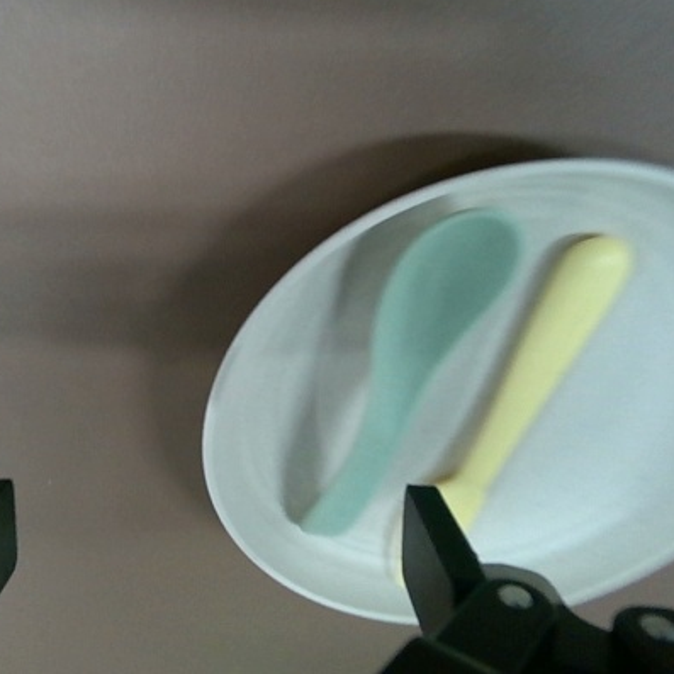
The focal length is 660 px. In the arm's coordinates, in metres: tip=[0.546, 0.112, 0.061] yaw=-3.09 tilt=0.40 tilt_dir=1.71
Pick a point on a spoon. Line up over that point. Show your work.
Spoon: at (459, 265)
Where the gripper would land: (212, 421)
Error right in the image ~ 0.070 m
Error up in the image ~ 0.048 m
Image right, in the arm's axes = (cos(yaw), sin(yaw)) = (cos(-3.09), sin(-3.09)) = (-0.999, -0.052)
Image up, in the arm's axes = (-sin(yaw), cos(yaw)) = (0.052, -0.999)
Move = error right * image right + error up * image up = 0.070 * (-0.999, -0.052) + 0.048 * (0.052, -0.999) = (-0.067, -0.052) m
Target = tip + move = (0.546, 0.112) + (-0.067, -0.052) = (0.479, 0.060) m
Distance to move = sqrt((-0.067)**2 + (-0.052)**2) = 0.085 m
Lined up already (within 0.02 m)? 0.085 >= 0.02, so no
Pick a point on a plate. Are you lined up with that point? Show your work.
Plate: at (662, 432)
Where the gripper would land: (212, 421)
Error right in the image ~ 0.152 m
Error up in the image ~ -0.021 m
Image right, in the arm's axes = (cos(yaw), sin(yaw)) = (cos(-3.09), sin(-3.09)) = (-0.999, -0.052)
Image up, in the arm's axes = (-sin(yaw), cos(yaw)) = (0.052, -0.999)
Move = error right * image right + error up * image up = 0.152 * (-0.999, -0.052) + (-0.021) * (0.052, -0.999) = (-0.153, 0.013) m
Target = tip + move = (0.546, 0.112) + (-0.153, 0.013) = (0.393, 0.125) m
Distance to move = sqrt((-0.153)**2 + 0.013**2) = 0.154 m
Lined up (within 0.02 m)? 0.154 >= 0.02, so no
